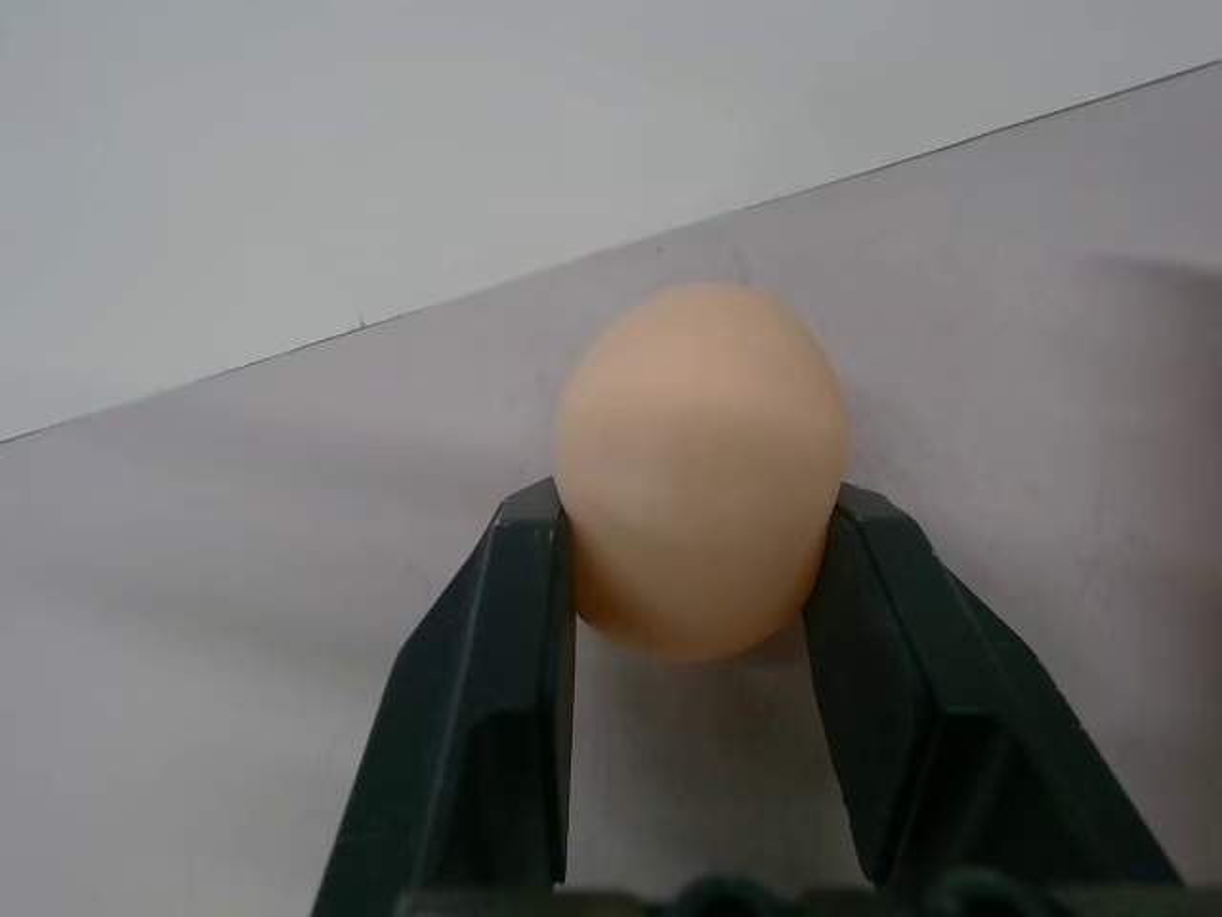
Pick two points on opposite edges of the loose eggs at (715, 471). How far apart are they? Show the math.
True size ≈ 3.4 cm
Edges: (554, 471), (844, 471)
Size in the image = 844 - 554 = 290 px
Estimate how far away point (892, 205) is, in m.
0.134
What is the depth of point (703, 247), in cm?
13.3
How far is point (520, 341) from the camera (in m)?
0.127
